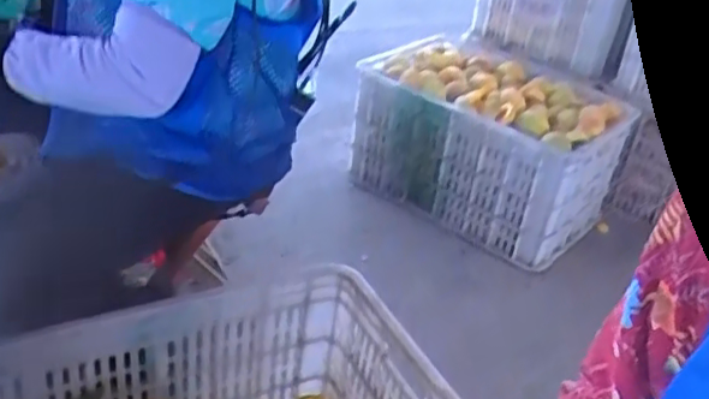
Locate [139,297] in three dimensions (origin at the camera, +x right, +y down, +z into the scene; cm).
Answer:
(-34.8, 15.9, 117.6)

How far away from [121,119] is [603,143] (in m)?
0.888

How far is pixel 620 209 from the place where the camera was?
64.62 inches

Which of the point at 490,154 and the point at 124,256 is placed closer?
the point at 124,256

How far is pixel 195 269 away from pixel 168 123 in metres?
0.455

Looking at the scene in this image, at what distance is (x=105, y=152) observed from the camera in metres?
0.968

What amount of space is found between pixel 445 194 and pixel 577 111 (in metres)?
0.321

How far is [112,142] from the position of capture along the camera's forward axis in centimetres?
96.7

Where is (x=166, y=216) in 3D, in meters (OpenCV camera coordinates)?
(-0.267, 0.025, 1.032)

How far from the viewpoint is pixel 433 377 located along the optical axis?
816mm

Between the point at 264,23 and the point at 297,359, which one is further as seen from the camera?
the point at 297,359

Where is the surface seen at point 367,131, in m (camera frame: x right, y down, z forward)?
(0.028, -0.153, 1.635)

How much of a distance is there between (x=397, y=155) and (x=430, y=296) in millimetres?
318

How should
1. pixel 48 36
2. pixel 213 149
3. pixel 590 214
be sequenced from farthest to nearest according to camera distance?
pixel 590 214 → pixel 213 149 → pixel 48 36

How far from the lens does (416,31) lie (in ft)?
7.549

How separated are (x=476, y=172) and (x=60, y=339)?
0.895 metres

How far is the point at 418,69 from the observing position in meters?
1.560

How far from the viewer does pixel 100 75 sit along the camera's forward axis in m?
0.895

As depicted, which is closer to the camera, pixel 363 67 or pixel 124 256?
pixel 124 256

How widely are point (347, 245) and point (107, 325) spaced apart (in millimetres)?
799

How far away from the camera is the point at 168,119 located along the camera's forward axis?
96.3cm

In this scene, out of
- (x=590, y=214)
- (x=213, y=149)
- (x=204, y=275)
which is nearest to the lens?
(x=213, y=149)

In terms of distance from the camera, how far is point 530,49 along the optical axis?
1.657 metres
